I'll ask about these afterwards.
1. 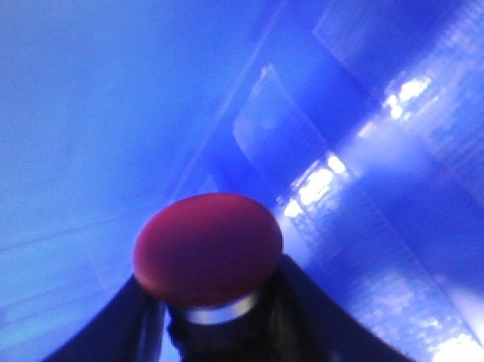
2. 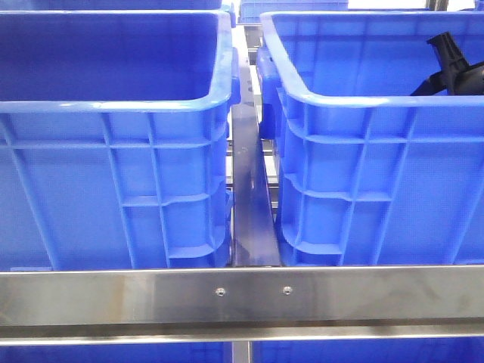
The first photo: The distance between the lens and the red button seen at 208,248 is 9 cm.
